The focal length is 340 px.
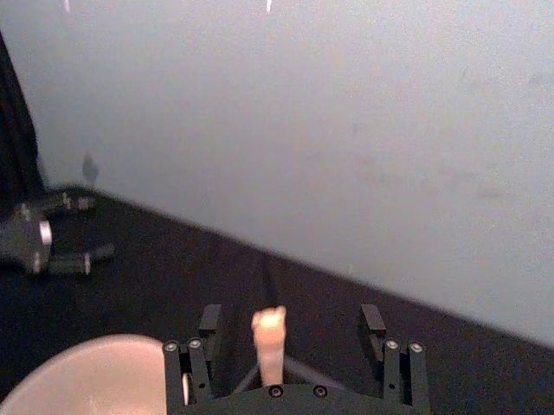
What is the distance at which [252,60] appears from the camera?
0.464 meters

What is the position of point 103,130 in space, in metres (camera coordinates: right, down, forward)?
(-0.352, -0.159, 0.695)

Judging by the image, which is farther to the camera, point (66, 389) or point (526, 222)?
point (526, 222)

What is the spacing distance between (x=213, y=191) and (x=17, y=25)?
56.9cm

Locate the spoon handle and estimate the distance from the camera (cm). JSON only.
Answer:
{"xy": [268, 342], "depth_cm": 19.5}

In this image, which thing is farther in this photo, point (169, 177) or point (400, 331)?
point (169, 177)

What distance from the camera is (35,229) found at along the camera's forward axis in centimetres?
34.1

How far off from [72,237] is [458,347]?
2.032ft

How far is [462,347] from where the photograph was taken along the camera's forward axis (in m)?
0.386

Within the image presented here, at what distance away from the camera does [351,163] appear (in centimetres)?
44.6

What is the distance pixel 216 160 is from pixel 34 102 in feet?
1.787

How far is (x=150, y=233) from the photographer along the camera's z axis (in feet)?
1.993

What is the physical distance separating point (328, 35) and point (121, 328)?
0.428 m

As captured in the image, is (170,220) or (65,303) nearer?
(65,303)

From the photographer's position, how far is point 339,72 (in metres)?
0.410

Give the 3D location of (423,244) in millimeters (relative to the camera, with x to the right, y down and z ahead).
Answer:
(190, 47, 434)

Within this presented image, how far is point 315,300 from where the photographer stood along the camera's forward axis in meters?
0.456

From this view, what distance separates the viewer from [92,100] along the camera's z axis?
0.677m
